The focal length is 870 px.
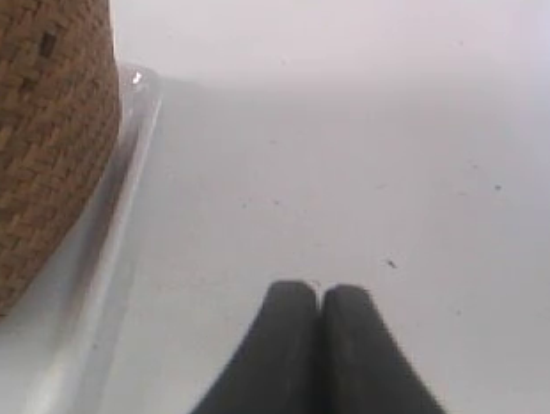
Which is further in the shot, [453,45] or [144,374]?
[453,45]

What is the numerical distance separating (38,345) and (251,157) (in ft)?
0.472

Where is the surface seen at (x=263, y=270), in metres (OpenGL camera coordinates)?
(-0.005, -0.026, -0.370)

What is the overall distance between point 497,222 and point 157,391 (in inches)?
6.55

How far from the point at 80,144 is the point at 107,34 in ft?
0.173

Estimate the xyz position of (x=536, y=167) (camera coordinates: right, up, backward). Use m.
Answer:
(0.128, 0.019, -0.423)

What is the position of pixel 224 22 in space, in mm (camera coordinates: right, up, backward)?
(-33, 120, -562)

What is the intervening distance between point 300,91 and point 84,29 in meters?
0.174

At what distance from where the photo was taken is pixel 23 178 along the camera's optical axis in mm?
322

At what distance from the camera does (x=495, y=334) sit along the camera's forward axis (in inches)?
13.27

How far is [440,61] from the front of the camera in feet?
1.680

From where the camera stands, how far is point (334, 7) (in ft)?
1.888

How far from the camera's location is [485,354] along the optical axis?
12.96 inches

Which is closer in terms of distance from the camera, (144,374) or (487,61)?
(144,374)

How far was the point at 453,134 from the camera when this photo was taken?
0.447 meters

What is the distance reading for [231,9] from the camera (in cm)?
57.7

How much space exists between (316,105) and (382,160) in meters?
0.063

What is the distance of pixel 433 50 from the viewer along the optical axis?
0.523 m

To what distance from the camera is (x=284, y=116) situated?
46.7 cm

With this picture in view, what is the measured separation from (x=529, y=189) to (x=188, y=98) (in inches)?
7.55
